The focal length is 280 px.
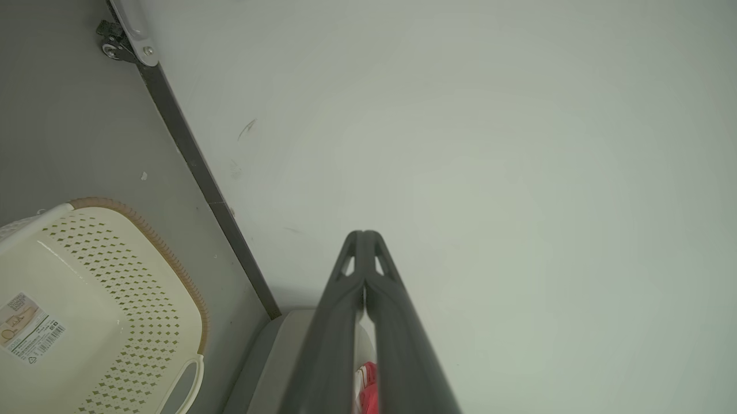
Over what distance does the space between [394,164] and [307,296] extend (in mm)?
475

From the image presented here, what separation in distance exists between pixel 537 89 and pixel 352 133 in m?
0.33

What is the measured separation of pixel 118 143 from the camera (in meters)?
0.46

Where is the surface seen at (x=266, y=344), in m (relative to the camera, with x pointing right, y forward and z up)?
(-0.252, 0.698, -0.355)

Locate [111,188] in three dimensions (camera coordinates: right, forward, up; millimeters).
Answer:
(-415, 443, 21)

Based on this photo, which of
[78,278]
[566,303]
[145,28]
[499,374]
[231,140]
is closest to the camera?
[78,278]

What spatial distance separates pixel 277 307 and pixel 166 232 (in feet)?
1.35

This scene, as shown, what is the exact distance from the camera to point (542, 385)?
88.2 cm

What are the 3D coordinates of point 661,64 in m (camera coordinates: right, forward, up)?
(0.466, 0.419, 0.219)

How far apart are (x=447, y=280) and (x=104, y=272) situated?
66.5cm

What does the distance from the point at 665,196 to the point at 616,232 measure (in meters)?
0.11

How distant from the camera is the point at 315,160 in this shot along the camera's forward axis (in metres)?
0.58

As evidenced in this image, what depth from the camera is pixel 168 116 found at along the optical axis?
54.9 centimetres

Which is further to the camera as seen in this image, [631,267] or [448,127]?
[631,267]

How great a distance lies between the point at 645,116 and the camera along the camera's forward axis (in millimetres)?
462

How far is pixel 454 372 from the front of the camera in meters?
0.90

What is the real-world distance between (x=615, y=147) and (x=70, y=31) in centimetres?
91.5

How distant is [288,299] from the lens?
0.82 meters

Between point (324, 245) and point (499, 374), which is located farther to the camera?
point (499, 374)

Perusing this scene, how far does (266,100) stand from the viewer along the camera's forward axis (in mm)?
523

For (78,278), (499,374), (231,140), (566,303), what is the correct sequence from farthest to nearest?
1. (499,374)
2. (566,303)
3. (231,140)
4. (78,278)

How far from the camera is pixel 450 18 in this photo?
1.399 ft

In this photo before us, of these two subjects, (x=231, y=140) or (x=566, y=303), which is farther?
(x=566, y=303)
